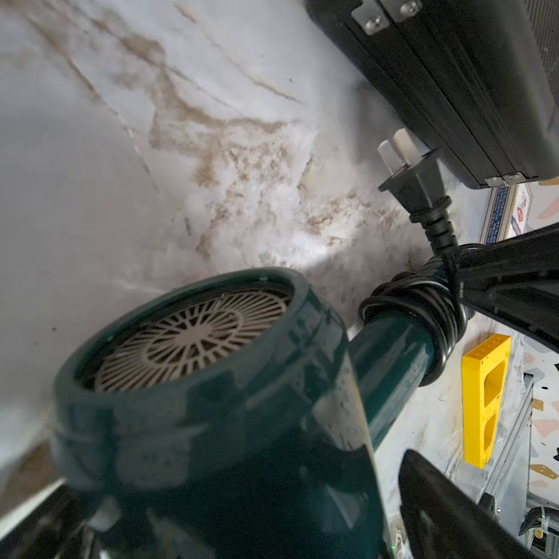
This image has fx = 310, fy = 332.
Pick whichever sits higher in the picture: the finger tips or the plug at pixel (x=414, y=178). The plug at pixel (x=414, y=178).
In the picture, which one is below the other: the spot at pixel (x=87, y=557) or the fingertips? The spot at pixel (x=87, y=557).
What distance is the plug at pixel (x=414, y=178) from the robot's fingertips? Roughly 124 mm.
